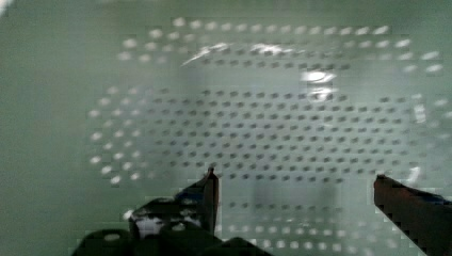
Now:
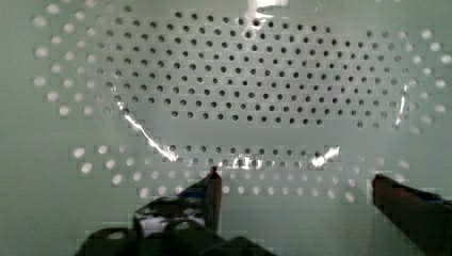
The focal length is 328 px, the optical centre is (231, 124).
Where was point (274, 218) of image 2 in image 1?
out of view
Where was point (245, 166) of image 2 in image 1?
out of view
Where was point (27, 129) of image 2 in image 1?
out of view
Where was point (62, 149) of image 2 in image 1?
out of view
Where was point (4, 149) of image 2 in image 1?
out of view
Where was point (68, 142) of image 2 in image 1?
out of view
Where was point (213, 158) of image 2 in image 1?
out of view
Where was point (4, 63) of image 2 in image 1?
out of view
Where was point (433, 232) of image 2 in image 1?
on the gripper
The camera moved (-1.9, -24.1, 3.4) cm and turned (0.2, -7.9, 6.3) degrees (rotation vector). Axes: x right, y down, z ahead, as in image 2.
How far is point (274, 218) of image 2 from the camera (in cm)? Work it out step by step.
Match in image 1: out of view, so can't triangulate
Estimated depth ~ 19.3 cm
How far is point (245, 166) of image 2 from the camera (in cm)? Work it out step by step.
Match in image 1: out of view, so can't triangulate
Estimated depth ~ 19.1 cm
